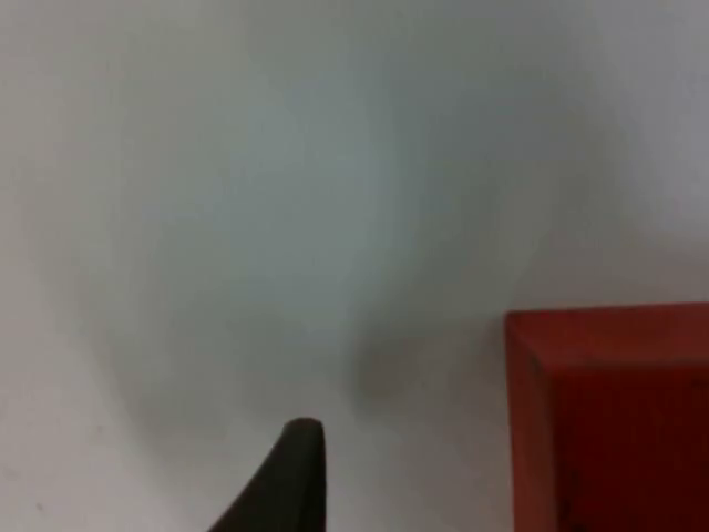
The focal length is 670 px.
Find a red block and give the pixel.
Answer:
(609, 416)

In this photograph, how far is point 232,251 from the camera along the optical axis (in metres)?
0.140

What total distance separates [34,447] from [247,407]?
1.89 inches

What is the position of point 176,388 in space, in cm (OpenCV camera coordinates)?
(-3.7, 2.2, 14.3)

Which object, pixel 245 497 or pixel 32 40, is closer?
pixel 245 497

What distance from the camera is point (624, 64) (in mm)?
129

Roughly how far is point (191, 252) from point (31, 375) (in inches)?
1.75

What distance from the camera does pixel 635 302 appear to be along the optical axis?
130 millimetres

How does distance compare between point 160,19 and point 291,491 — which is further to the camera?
point 160,19

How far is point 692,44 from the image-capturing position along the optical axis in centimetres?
12.7

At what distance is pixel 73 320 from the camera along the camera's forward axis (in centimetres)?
14.5

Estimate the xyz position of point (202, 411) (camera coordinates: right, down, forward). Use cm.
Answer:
(-3.2, 2.7, 14.3)

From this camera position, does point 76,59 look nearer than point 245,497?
No

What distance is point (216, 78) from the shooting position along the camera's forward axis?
0.139m

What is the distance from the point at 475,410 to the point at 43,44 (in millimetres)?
118

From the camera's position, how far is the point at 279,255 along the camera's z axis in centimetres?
13.8

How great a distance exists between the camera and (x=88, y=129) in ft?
0.470
